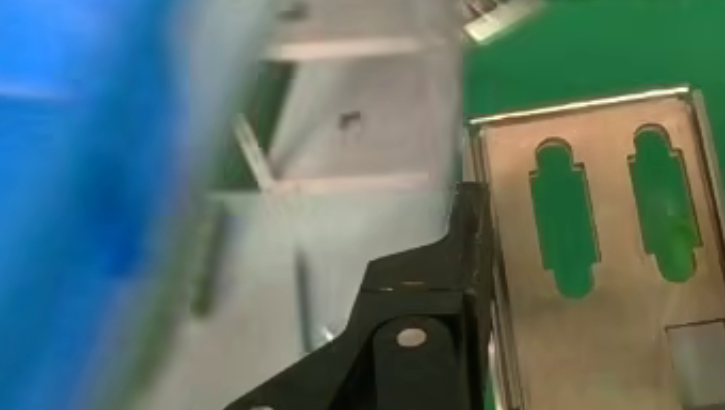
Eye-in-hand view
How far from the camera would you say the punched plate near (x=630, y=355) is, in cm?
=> 15.4 cm
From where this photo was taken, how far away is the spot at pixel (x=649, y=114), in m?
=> 0.171 m
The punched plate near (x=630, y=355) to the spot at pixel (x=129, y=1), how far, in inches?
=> 5.7 in
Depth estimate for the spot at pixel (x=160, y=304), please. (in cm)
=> 23.9 cm
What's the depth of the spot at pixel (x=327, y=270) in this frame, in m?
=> 0.720 m
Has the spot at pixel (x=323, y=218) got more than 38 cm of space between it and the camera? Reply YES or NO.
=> YES
